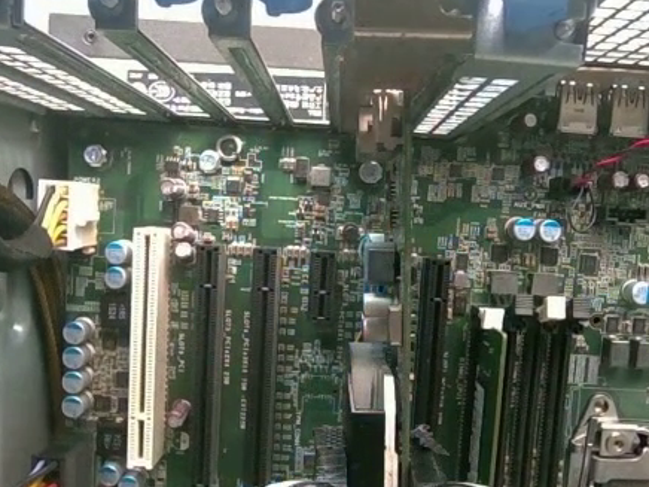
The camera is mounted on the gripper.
distance from the surface at (631,191) to the surface at (37,239):
20.1 centimetres.
distance from the surface at (79,253) to the surface at (221,137):
6.7 centimetres.
distance from the surface at (203,361) to the surface at (200,79):
10.8 centimetres.
the surface at (203,361) distance from lens:
21.6 centimetres.
depth at the surface at (634,307):
21.3 centimetres.
depth of the surface at (79,253):
21.7 centimetres.
lens-to-surface at (200,79) distance:
15.0 centimetres.
